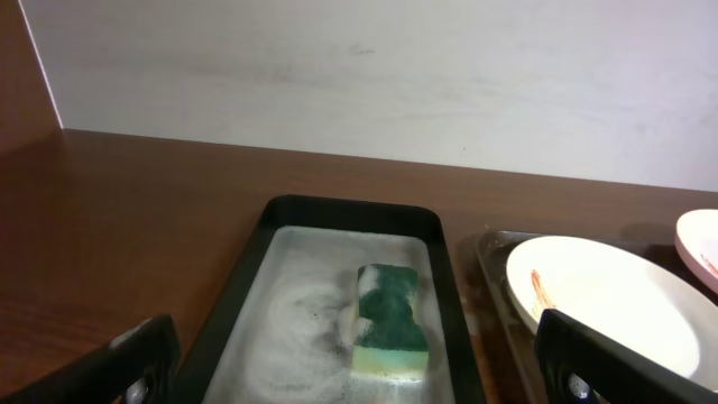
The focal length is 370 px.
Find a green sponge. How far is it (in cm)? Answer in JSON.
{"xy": [389, 355], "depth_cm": 25.5}
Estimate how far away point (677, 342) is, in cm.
31.8
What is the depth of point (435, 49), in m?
0.534
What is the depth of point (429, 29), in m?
0.522
